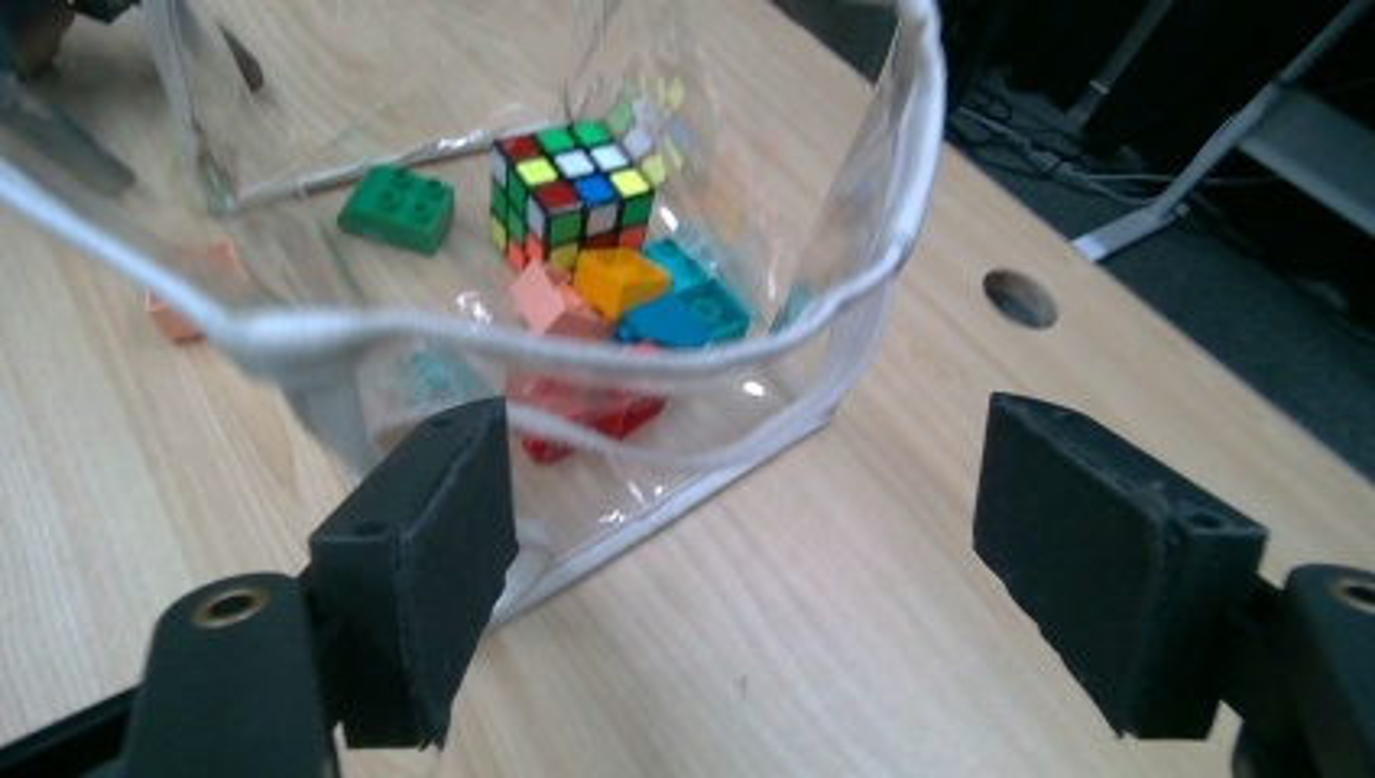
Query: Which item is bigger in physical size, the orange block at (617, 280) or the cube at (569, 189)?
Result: the cube
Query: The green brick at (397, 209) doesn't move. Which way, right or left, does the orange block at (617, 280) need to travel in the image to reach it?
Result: left
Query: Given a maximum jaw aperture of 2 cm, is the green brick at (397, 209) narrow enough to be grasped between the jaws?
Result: no
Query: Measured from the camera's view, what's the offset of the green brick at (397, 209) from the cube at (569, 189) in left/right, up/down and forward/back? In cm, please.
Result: 8.5 cm to the left; 0.3 cm down; 2.2 cm forward
